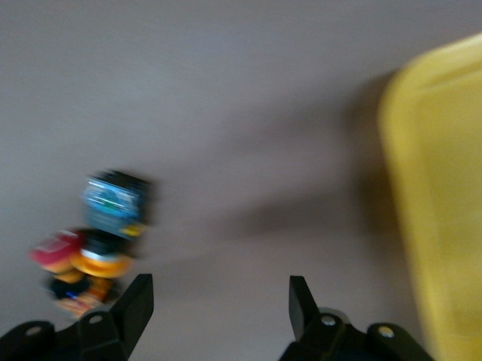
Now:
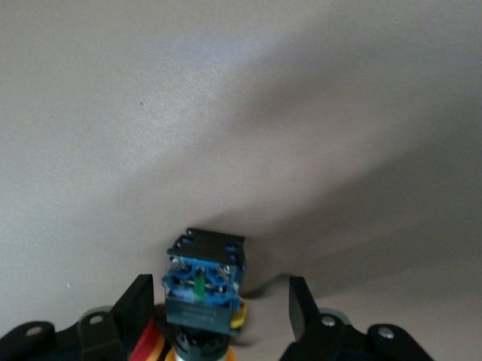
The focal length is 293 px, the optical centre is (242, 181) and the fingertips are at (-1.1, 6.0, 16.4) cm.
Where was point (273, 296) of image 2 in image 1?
[163, 226]
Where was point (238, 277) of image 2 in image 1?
[139, 203]
